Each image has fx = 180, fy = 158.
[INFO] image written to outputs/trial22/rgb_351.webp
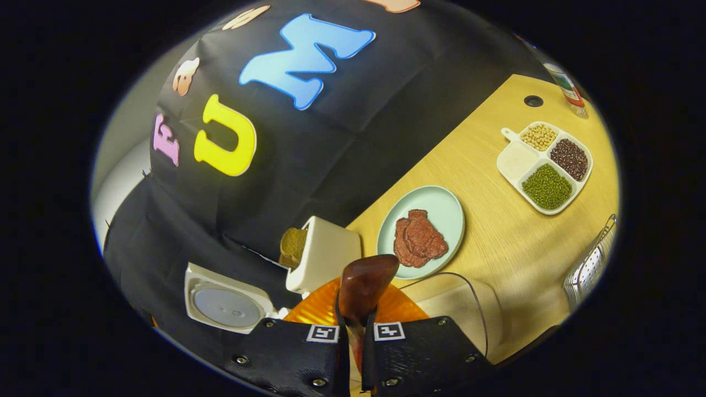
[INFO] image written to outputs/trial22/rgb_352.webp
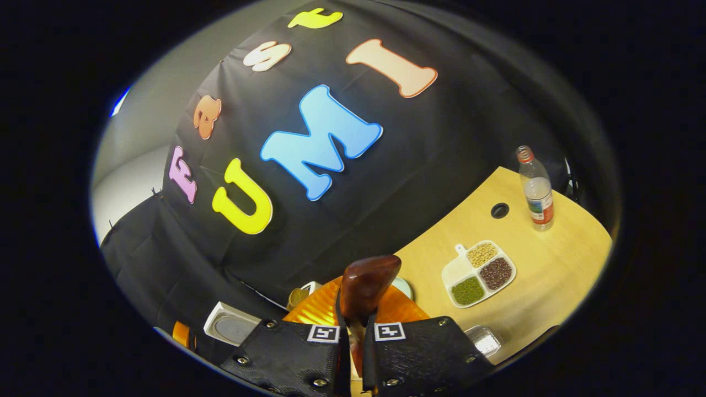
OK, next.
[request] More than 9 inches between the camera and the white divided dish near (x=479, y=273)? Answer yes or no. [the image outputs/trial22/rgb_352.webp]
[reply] yes
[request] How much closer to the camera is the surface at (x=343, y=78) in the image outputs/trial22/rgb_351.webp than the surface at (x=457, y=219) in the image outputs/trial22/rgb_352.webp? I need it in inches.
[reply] 5.3
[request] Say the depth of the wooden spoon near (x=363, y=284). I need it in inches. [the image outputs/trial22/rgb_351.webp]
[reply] 3.0
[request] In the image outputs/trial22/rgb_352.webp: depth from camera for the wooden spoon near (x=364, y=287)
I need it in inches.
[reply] 3.1
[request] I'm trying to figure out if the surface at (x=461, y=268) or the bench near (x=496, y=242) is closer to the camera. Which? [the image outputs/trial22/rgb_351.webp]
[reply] bench near (x=496, y=242)
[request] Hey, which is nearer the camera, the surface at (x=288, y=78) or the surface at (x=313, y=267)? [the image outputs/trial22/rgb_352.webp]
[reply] surface at (x=288, y=78)
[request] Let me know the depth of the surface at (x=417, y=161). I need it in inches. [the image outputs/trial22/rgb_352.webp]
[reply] 20.1
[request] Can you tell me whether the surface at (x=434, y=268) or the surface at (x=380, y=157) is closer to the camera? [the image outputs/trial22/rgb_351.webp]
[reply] surface at (x=434, y=268)
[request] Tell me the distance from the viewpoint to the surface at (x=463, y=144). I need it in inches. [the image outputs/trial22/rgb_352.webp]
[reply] 18.2
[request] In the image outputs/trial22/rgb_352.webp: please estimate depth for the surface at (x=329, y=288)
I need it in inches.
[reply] 4.4
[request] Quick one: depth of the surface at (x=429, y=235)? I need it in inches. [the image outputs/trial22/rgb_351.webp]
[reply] 11.6
